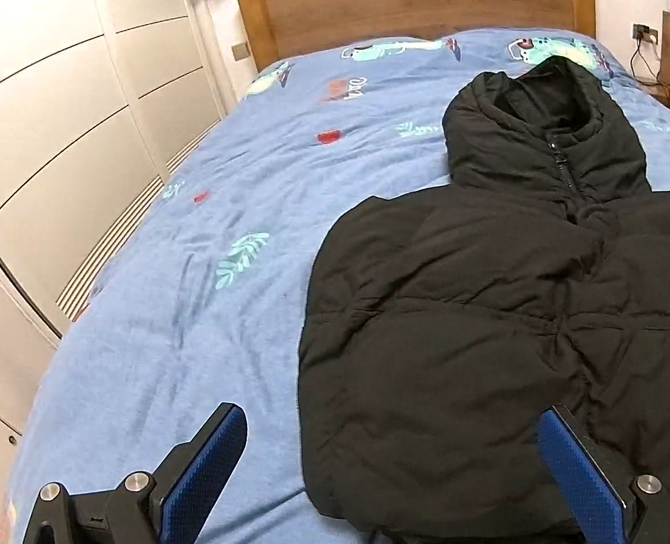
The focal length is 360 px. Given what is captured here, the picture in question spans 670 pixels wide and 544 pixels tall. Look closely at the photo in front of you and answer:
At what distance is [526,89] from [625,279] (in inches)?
18.94

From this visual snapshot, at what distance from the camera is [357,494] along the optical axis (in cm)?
15.4

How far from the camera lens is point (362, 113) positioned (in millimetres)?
725

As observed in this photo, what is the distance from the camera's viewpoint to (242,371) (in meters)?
0.297

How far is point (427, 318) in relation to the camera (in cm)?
18.6

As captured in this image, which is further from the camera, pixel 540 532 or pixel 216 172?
pixel 216 172

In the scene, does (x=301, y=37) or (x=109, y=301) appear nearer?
(x=109, y=301)

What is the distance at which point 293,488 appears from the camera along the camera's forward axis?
209 millimetres

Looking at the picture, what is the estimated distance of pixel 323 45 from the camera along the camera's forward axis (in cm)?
137.0

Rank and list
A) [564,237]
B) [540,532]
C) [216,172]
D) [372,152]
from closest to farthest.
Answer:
1. [540,532]
2. [564,237]
3. [372,152]
4. [216,172]

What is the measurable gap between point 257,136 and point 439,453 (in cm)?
79.2

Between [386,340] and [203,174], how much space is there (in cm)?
64.8

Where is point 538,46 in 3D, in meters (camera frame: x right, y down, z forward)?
(0.636, -0.790, 0.882)

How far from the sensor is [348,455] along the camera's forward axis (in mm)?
168

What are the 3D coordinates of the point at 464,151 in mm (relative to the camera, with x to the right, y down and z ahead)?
(148, -146, 386)

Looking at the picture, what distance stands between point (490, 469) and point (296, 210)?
1.340ft

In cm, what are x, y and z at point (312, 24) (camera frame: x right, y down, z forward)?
(-14.5, -110.3, 131.4)

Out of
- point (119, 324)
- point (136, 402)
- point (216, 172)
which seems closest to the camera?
point (136, 402)

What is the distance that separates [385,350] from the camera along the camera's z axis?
0.185 metres

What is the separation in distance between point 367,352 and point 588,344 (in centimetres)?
12.0

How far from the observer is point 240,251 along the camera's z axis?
0.439m

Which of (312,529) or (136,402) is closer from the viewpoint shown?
(312,529)

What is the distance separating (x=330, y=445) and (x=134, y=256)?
1.608 ft
